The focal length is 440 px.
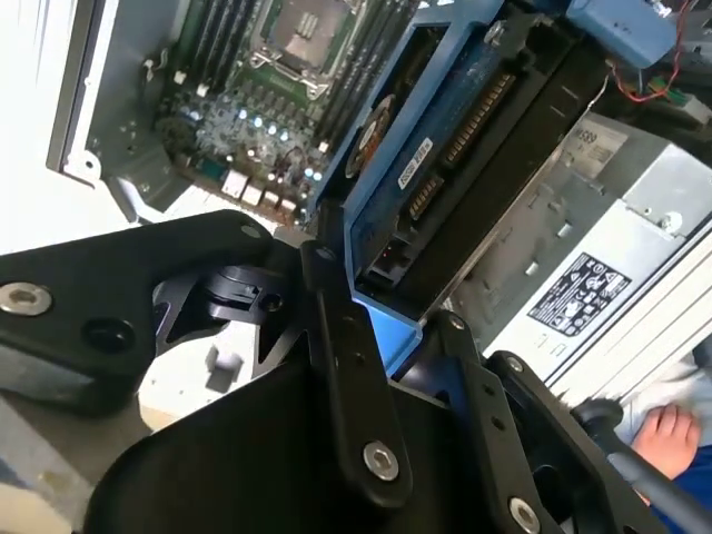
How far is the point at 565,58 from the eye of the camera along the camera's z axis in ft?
0.354

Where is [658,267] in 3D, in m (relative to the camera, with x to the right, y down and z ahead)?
(0.225, 0.002, 0.323)

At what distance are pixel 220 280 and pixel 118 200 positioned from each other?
0.243 meters

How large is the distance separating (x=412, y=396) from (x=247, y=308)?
0.144 feet

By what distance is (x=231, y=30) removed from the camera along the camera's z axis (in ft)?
1.240

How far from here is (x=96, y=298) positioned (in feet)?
0.236

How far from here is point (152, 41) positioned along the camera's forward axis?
34.3 centimetres

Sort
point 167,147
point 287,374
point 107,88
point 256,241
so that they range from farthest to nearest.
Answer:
point 167,147 → point 107,88 → point 256,241 → point 287,374

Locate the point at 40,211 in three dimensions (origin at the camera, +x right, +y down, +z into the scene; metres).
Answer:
(-0.219, -0.037, 0.304)

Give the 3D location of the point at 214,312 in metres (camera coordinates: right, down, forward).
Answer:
(-0.033, 0.011, 0.103)

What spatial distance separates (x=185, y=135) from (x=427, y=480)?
419mm

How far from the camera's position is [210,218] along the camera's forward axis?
0.104 meters

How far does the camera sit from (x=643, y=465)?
576 mm

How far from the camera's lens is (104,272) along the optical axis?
0.077m

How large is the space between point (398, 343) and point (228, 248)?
55 mm

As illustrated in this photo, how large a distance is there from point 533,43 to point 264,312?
9.5 centimetres

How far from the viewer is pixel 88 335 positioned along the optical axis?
6.7 cm

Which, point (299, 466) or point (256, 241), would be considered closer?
point (299, 466)

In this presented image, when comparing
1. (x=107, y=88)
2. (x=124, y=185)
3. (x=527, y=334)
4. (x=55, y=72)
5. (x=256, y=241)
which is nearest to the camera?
(x=256, y=241)

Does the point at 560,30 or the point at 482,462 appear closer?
the point at 482,462

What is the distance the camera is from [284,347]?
0.328ft

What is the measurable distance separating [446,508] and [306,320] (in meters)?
0.044

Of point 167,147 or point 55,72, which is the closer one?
point 55,72
